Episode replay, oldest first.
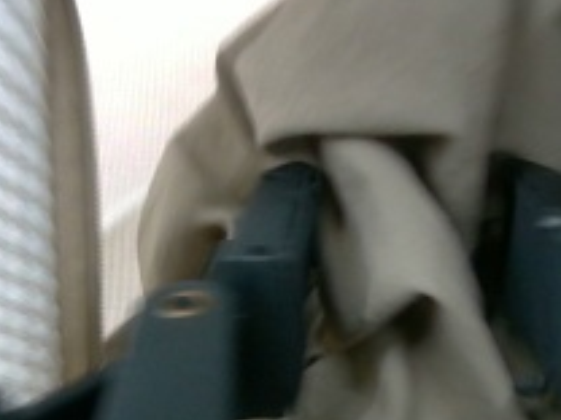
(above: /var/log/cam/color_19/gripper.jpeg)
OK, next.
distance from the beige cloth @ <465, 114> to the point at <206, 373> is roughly 5.3 centimetres
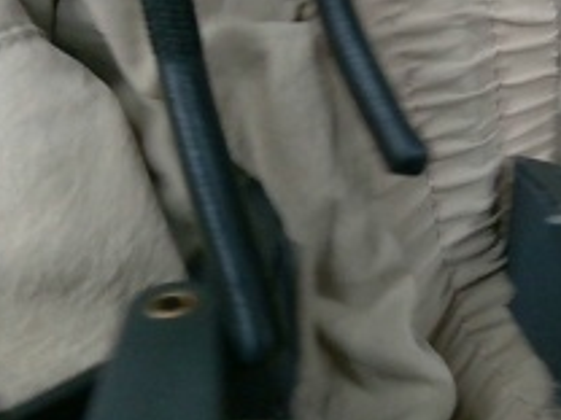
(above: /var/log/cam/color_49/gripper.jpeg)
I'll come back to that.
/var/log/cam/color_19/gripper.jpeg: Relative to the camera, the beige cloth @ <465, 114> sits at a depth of 8.5 centimetres.
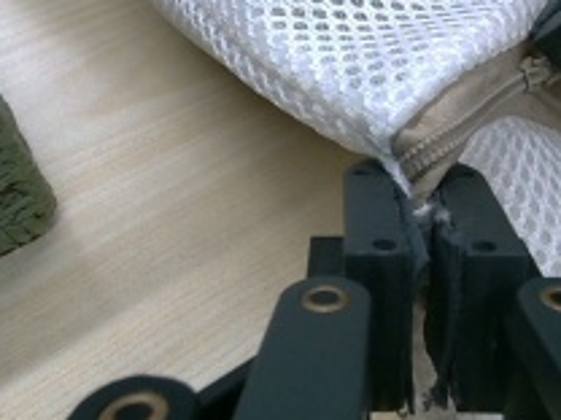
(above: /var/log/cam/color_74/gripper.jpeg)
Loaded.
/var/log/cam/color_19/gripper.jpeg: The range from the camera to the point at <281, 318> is 7.6 centimetres.
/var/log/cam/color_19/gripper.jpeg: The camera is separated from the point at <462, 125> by 8.5 centimetres.
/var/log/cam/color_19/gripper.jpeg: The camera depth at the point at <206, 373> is 6.0 centimetres.
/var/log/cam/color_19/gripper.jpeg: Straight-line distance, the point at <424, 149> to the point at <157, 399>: 5.3 centimetres.
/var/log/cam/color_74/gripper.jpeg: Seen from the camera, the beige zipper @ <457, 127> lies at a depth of 10.0 centimetres.
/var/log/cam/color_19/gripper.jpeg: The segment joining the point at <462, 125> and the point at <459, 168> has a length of 0.7 centimetres.
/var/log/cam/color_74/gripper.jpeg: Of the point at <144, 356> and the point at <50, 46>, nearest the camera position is the point at <144, 356>.
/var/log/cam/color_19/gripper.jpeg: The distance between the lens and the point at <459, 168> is 8.7 centimetres.
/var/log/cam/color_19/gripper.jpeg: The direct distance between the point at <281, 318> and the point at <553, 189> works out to 4.6 centimetres.
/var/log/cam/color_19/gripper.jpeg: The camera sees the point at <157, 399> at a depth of 5.8 centimetres.
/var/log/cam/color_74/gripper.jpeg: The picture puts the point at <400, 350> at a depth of 7.9 centimetres.
